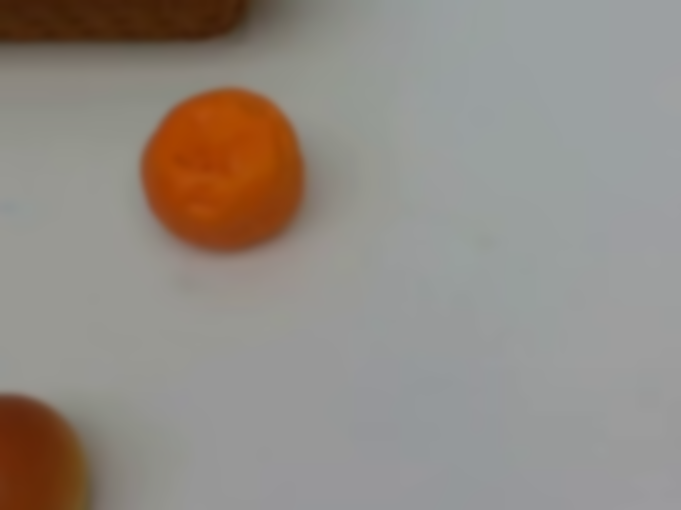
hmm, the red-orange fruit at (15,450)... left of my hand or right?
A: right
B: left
B
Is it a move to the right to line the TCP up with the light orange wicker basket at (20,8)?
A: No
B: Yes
A
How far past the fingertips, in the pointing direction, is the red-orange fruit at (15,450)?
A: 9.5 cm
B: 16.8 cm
B
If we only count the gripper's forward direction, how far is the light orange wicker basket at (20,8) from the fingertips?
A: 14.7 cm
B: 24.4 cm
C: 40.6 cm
C
